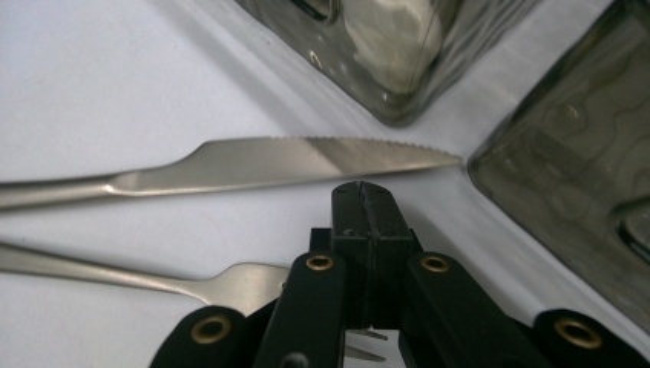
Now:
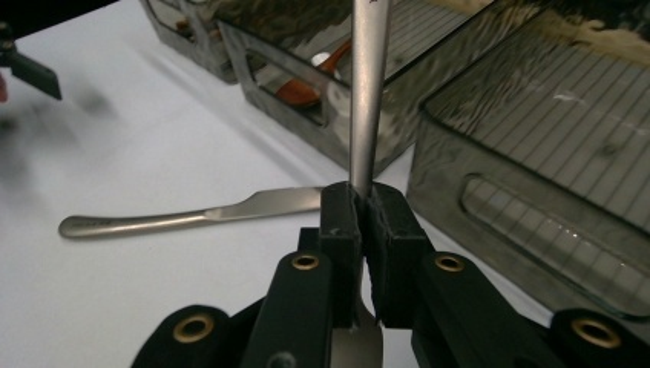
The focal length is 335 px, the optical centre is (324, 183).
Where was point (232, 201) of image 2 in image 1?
[162, 159]
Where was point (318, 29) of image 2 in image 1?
out of view
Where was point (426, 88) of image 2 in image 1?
out of view
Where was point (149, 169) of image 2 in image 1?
[14, 87]
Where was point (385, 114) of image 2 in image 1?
[474, 1]
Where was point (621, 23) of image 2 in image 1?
out of view
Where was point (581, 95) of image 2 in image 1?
out of view
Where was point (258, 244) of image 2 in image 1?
[210, 241]
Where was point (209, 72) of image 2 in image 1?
out of view
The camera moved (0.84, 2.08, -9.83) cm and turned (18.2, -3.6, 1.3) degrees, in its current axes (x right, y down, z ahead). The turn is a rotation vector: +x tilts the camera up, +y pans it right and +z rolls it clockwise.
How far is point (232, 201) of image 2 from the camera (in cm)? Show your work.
Match in image 1: (162, 159)
Lens distortion: small
Corrected for the turn = (162, 159) rotated by (-18.2, 3.6, -1.3) degrees = (184, 270)
Parallax in y = 270 − 201 = 69 px
Pixels from centre = 270 − 183 = 87 px
Depth = (focal length × move down − pixels from centre × move ahead) ÷ parallax = (335 × 2.08 − 87 × (-9.83)) ÷ 69 = (696.8 − (-855.21)) ÷ 69 = 1552.01 ÷ 69 = 22.5 cm
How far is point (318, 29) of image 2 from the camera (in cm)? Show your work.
Match in image 1: out of view, so can't triangulate
Depth ≈ 33.7 cm
